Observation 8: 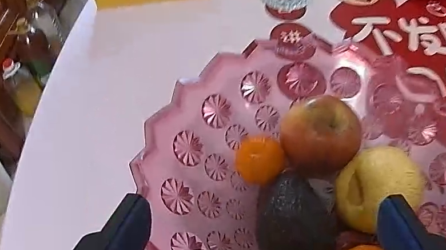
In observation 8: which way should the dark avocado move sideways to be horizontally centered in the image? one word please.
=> left
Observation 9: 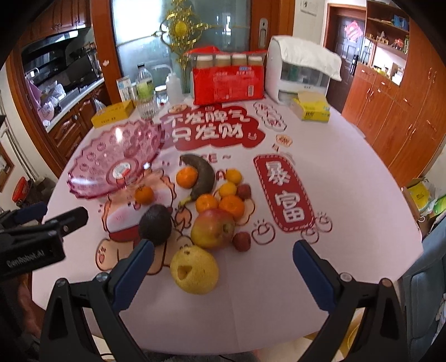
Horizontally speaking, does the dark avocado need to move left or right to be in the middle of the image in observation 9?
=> right
